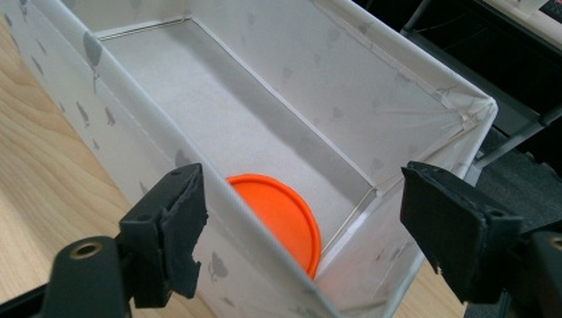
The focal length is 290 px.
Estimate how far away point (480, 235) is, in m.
0.066
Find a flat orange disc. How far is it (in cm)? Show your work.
Position in the image: (281, 219)
Edges: (251, 174), (320, 254)
Size in pixels = sqrt((320 - 251)**2 + (254 - 174)**2) = 106 px
Actual size ~ 12.3 cm
Depth = focal length * actual size / size in pixels = 290 * 12.3 / 106 = 33.7 cm
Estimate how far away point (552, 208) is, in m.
1.682
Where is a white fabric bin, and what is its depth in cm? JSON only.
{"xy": [219, 119], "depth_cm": 41.1}
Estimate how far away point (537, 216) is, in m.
1.607
